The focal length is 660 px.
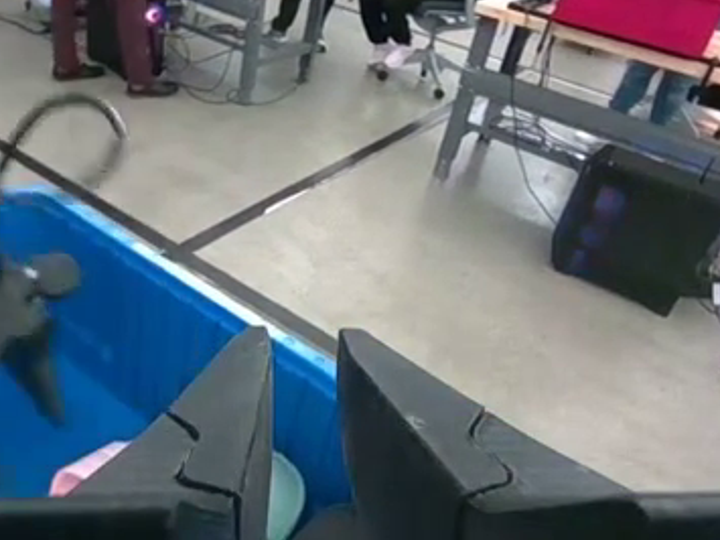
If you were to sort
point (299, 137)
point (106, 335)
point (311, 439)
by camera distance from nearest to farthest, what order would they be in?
1. point (311, 439)
2. point (106, 335)
3. point (299, 137)

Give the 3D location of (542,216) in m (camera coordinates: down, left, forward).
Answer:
(-0.252, -0.822, 3.191)

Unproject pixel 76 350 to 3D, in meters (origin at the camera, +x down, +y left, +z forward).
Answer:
(0.091, 0.320, 0.711)

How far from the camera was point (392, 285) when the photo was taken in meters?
2.499

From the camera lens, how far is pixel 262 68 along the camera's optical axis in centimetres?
384.4

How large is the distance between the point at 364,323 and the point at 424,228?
744 millimetres

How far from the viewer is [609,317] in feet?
8.635

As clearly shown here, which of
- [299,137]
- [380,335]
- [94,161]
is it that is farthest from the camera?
[299,137]

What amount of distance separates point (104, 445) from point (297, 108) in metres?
3.200

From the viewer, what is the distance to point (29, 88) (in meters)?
3.171

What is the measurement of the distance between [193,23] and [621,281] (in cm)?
273.0

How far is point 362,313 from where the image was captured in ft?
7.637

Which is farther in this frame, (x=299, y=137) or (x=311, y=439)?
(x=299, y=137)

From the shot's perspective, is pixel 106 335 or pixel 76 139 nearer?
pixel 106 335

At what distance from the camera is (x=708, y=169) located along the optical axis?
8.137 ft

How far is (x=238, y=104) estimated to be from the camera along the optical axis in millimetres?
3549

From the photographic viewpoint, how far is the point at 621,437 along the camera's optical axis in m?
2.123

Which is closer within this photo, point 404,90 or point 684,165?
point 684,165

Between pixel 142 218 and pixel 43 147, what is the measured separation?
0.712 metres

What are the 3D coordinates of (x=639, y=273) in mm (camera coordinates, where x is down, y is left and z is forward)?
(7, -1024, 2637)

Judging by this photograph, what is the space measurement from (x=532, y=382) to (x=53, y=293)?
6.528ft

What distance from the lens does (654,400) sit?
2291 mm

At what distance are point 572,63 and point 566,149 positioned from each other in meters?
0.417
